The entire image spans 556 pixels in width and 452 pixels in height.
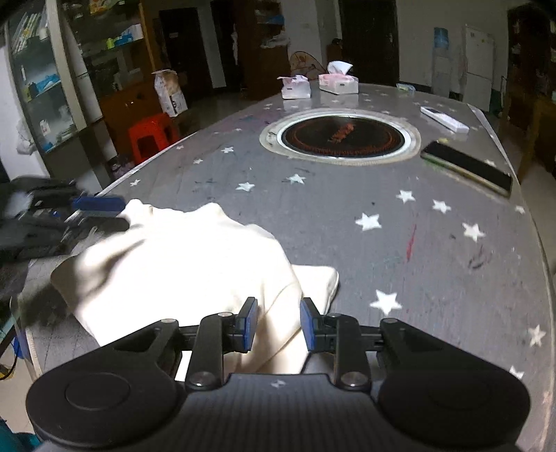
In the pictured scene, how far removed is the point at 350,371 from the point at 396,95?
880 mm

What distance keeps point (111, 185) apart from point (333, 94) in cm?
66.9

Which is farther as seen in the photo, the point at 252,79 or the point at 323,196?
the point at 252,79

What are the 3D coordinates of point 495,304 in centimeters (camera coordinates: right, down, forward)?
(18.9, 5.6, 15.9)

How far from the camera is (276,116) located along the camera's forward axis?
56.8 cm

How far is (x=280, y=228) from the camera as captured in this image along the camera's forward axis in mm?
264

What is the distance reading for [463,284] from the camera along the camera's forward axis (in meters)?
0.182

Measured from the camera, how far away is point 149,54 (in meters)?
1.680

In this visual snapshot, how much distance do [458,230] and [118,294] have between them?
338 mm

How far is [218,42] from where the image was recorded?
353.0 centimetres

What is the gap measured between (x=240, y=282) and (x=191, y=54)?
201.66 inches

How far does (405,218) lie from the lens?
25.3cm

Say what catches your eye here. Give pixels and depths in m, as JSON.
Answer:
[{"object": "dark phone", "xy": [467, 167], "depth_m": 0.305}, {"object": "cloth", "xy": [180, 258], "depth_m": 0.209}, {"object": "round black hob", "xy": [342, 138], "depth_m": 0.435}, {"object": "red stool", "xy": [153, 134], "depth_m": 1.694}, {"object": "white remote", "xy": [444, 120], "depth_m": 0.452}]

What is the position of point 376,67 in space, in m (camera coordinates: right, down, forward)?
(1.739, -3.043, 3.531)

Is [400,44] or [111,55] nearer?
[111,55]

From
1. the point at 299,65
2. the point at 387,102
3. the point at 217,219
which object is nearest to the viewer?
the point at 217,219

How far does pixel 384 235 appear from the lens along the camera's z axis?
23.8 centimetres

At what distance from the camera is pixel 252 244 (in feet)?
0.675
